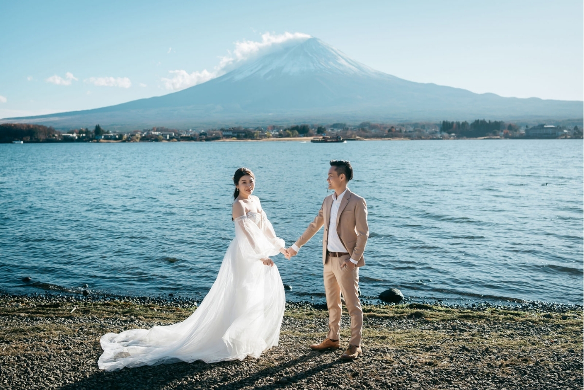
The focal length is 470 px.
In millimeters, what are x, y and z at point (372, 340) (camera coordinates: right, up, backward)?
(1358, -2464, -7945)

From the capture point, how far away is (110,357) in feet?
20.4

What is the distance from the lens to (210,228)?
2245 centimetres

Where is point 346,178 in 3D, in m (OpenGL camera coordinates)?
(0.73, 0.22, -6.30)

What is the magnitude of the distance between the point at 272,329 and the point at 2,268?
13.0 meters

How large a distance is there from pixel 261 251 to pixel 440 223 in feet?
61.9

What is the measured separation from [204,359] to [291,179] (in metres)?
41.1

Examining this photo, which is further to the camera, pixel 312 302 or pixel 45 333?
pixel 312 302

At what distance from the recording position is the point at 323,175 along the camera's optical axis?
5138 cm

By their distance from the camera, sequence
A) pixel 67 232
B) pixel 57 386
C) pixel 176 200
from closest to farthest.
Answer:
pixel 57 386 → pixel 67 232 → pixel 176 200

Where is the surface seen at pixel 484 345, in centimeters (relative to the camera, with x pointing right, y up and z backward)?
(314, -245, -763)

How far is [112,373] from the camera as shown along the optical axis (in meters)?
5.89

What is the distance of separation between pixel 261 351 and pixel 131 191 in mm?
35870

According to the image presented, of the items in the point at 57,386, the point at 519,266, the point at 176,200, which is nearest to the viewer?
the point at 57,386

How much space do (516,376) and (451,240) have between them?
13.9 metres

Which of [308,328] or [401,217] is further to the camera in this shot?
[401,217]

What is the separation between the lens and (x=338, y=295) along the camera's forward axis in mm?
6609

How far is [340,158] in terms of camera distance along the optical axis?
78562mm

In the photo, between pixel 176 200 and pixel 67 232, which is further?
pixel 176 200

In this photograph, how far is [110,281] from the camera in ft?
46.8

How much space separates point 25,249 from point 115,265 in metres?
5.23

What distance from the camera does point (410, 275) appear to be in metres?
14.6

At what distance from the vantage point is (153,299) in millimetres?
12430
